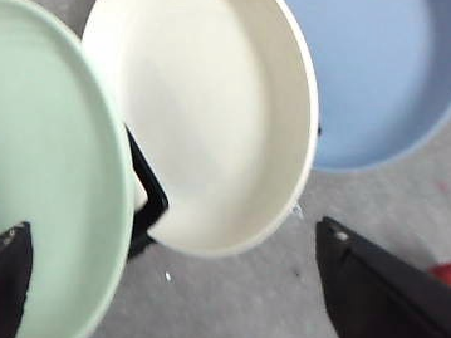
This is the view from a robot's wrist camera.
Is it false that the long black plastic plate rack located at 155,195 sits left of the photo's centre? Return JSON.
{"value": "no"}
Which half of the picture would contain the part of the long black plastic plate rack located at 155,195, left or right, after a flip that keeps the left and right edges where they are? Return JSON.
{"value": "left"}
